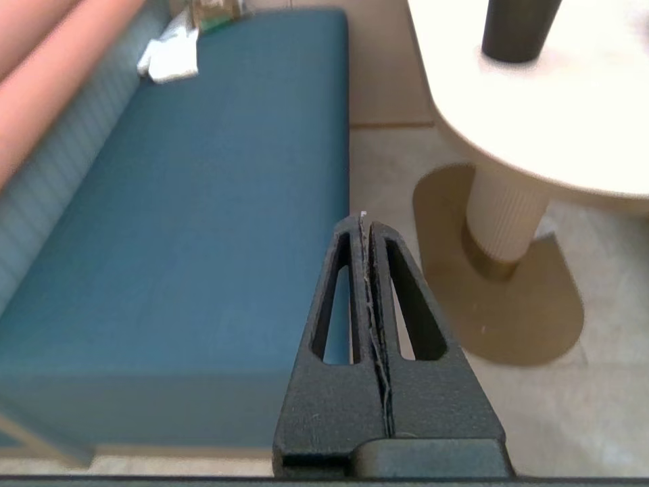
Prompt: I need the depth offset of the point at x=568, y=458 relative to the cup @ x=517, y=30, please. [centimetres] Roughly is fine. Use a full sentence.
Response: Measured from the camera, the point at x=568, y=458 sits behind the cup @ x=517, y=30 by 47 cm.

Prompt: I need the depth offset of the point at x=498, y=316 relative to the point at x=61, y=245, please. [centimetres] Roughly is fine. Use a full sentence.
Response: Measured from the camera, the point at x=498, y=316 sits behind the point at x=61, y=245 by 40 cm.

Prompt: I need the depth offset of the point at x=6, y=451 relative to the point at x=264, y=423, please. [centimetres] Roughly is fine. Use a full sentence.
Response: Measured from the camera, the point at x=6, y=451 sits behind the point at x=264, y=423 by 16 cm.

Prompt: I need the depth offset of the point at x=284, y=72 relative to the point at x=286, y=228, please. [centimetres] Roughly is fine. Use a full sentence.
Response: Measured from the camera, the point at x=284, y=72 sits behind the point at x=286, y=228 by 34 cm.

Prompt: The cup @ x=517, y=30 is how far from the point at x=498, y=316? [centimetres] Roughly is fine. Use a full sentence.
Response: As the crow flies, the point at x=498, y=316 to the cup @ x=517, y=30 is 81 cm.

